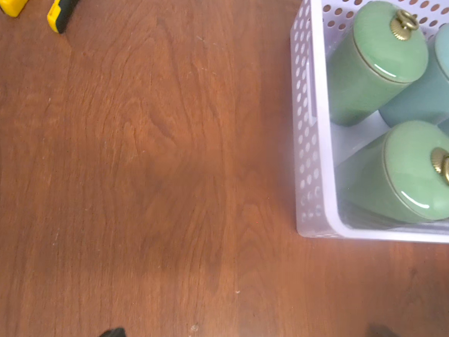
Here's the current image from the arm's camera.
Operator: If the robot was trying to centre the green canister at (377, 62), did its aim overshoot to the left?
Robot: Yes.
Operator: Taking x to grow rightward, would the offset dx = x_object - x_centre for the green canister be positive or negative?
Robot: Positive.
